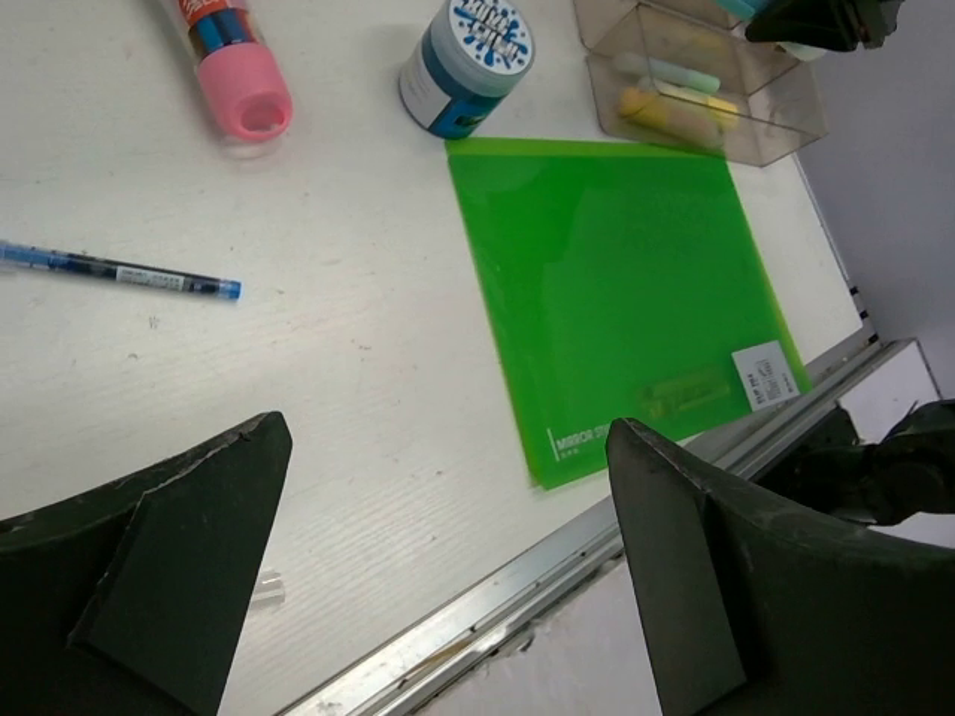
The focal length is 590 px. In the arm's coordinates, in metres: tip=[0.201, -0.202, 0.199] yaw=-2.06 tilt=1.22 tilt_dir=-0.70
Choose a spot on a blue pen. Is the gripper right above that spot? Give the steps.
Blue pen: at (27, 257)
Going straight down, the gripper lands at: (279, 481)
Error right in the picture ~ -0.125 m
Error up in the picture ~ 0.094 m
Picture right, in the arm's axes = (cos(yaw), sin(yaw)) = (cos(-2.06), sin(-2.06)) = (-0.470, -0.883)
Picture up, in the arm's axes = (-sin(yaw), cos(yaw)) = (0.883, -0.470)
Move = error right * picture right + error up * picture up = -0.125 * (-0.470, -0.883) + 0.094 * (0.883, -0.470) = (0.142, 0.066) m
New position = tip + move = (0.201, -0.202) + (0.142, 0.066) = (0.343, -0.136) m
Length of the move = sqrt(0.142**2 + 0.066**2) = 0.157 m
Lined up (within 0.02 m)? 0.157 >= 0.02, so no
